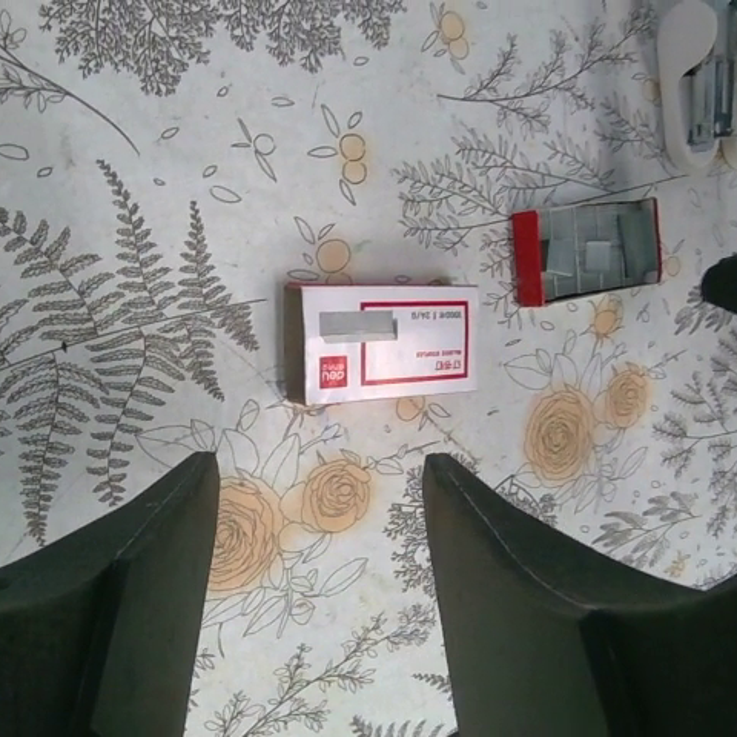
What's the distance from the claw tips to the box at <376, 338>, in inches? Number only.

2.9

